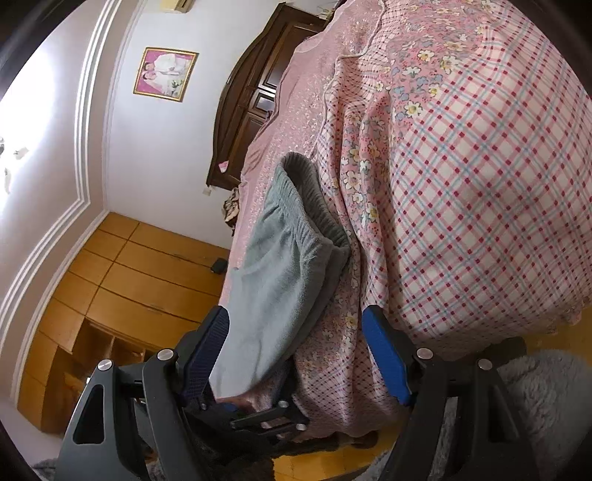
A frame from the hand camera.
| sensor-to-spot at pixel [485, 249] distance | 12 cm. |
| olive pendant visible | NO. |
| dark wooden headboard position in the image | [255, 89] |
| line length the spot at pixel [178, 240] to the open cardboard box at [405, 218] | No open cardboard box in this image. |
| more distant of the spot at pixel [446, 236] / the spot at pixel [172, 216] | The spot at pixel [172, 216]. |
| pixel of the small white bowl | No small white bowl visible. |
| pink checked floral sheet (x, y) | [481, 185] |
